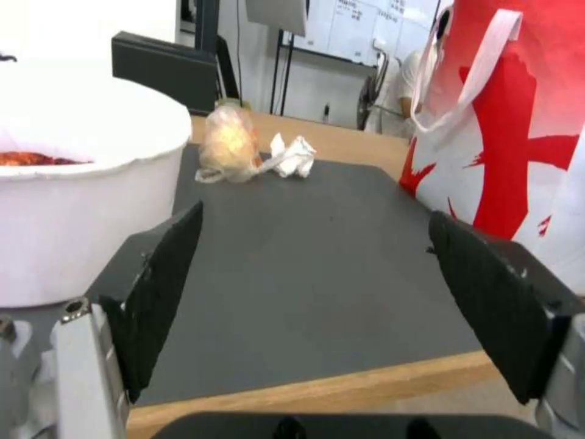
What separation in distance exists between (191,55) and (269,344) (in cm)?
53.5

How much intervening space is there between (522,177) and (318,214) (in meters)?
0.257

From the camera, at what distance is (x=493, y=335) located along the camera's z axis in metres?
0.090

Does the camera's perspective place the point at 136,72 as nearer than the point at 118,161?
No

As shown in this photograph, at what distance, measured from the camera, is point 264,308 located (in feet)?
0.897

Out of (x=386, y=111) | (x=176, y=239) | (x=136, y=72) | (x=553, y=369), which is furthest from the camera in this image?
(x=386, y=111)

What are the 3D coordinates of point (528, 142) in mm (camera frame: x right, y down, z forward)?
(283, -70, 349)

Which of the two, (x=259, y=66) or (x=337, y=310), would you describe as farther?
(x=259, y=66)

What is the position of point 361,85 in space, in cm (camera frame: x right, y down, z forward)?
(84.0, -121.9, 354.9)

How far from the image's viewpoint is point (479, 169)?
404mm

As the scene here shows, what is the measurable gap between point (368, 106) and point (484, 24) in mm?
2201

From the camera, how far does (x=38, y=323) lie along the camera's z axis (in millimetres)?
211

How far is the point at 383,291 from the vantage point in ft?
1.087

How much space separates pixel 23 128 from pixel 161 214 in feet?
0.590

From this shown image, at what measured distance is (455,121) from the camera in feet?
1.376

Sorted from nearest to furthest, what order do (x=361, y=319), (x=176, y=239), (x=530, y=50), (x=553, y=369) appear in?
(x=553, y=369)
(x=176, y=239)
(x=361, y=319)
(x=530, y=50)

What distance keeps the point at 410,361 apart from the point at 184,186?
1.037 ft

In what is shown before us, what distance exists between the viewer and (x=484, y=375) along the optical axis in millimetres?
288

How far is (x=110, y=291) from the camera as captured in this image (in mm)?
79

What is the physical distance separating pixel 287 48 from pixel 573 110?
9.236ft

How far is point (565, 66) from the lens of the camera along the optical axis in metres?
0.320

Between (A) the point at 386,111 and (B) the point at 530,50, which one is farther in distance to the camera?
(A) the point at 386,111

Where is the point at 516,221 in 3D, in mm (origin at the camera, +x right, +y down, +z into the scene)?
(283, 1, 368)
